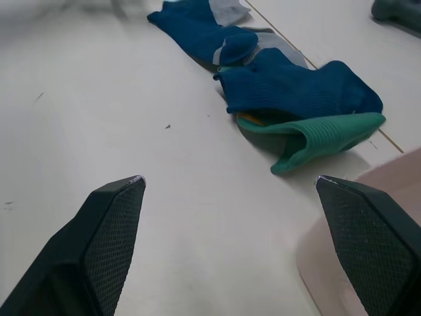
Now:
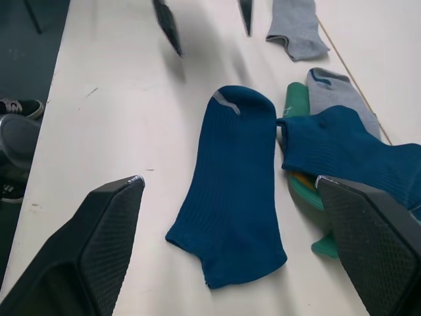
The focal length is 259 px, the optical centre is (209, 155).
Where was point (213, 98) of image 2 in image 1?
hidden
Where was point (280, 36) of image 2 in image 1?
hidden
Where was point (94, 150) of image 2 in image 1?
hidden
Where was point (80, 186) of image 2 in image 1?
hidden
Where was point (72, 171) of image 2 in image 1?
hidden
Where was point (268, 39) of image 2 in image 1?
hidden
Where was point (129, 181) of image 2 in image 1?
on the gripper
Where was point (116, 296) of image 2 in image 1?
on the gripper
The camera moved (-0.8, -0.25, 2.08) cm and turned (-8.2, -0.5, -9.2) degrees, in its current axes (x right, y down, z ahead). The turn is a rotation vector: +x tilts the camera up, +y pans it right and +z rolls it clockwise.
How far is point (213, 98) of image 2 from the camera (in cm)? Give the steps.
In image 1: hidden, so can't triangulate
Depth by eye ≈ 28.0 cm
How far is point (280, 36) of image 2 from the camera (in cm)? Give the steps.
In image 1: hidden, so can't triangulate
Depth by eye ≈ 37.4 cm
